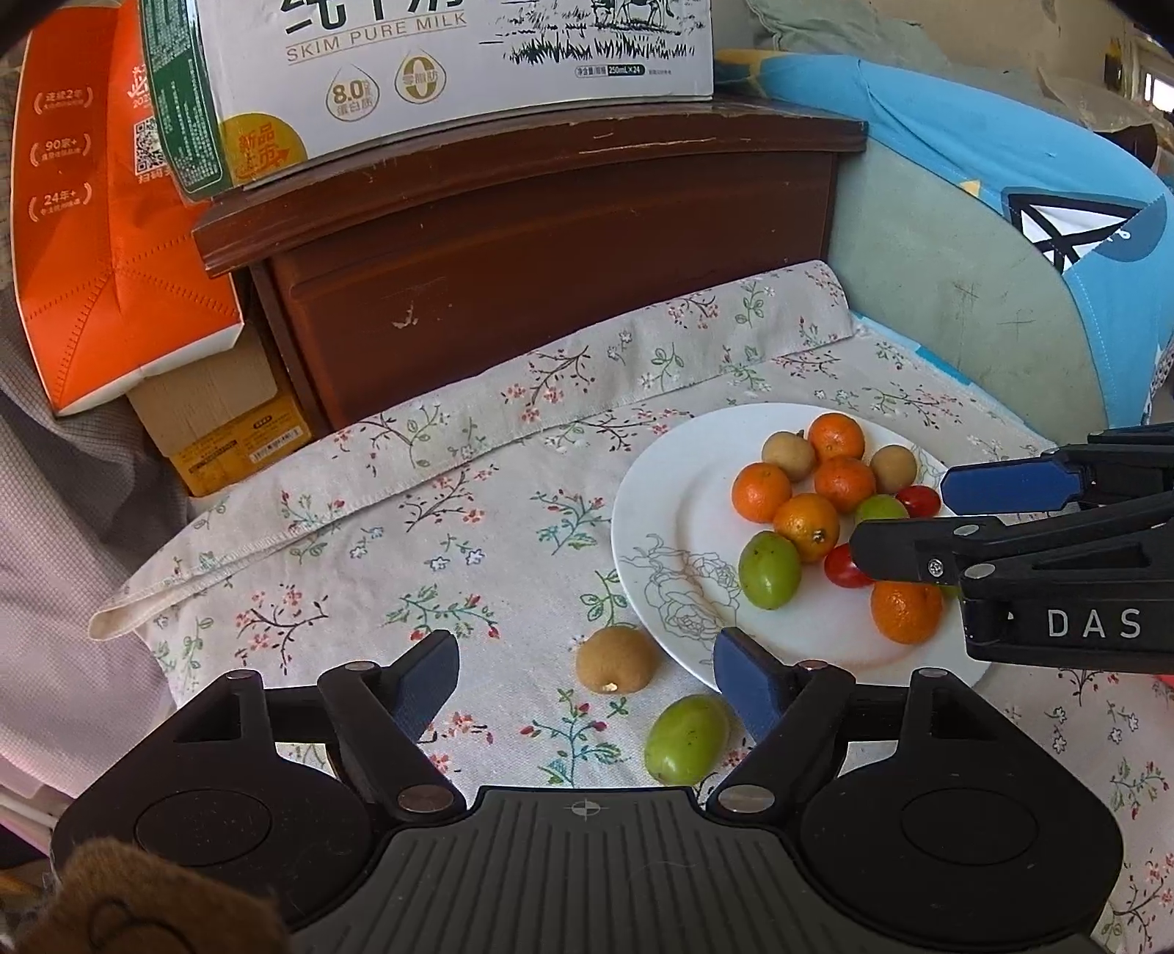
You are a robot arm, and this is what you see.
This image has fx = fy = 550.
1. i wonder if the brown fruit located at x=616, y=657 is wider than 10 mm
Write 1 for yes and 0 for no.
1
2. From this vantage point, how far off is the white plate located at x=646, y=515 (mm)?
about 262 mm
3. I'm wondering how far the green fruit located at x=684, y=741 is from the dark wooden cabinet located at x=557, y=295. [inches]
about 10.7 in
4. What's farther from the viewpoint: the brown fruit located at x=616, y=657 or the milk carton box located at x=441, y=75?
the milk carton box
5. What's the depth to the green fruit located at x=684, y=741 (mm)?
about 174 mm
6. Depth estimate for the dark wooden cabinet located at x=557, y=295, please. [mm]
about 330 mm
